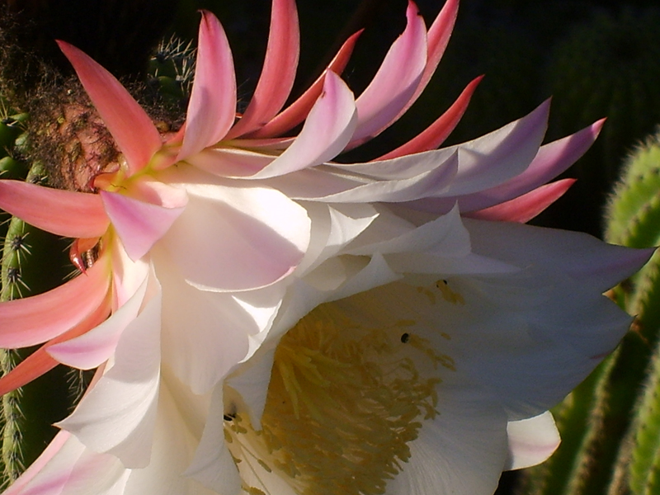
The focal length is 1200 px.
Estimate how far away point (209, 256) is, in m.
0.323
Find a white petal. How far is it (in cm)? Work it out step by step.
Location: (558, 252)
Edges: (465, 225), (640, 266)
Apparent size = sqrt((640 - 465)^2 + (266 - 225)^2) = 180 px
Real size: about 5.5 cm
Depth = focal length * real size / apparent size = 1200 * 5.5 / 180 = 36.7 cm
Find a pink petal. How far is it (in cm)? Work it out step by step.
Location: (537, 168)
Edges: (461, 209), (603, 122)
Apparent size = sqrt((603 - 461)^2 + (209 - 122)^2) = 167 px
Real size: about 5.1 cm
Depth = focal length * real size / apparent size = 1200 * 5.1 / 167 = 36.6 cm
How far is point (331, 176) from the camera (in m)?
0.337
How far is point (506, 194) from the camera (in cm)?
36.3
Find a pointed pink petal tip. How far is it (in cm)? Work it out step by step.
Location: (210, 89)
Edges: (200, 150), (217, 18)
Apparent size = sqrt((217 - 200)^2 + (150 - 18)^2) = 133 px
Real size: about 3.6 cm
Depth = focal length * real size / apparent size = 1200 * 3.6 / 133 = 32.5 cm
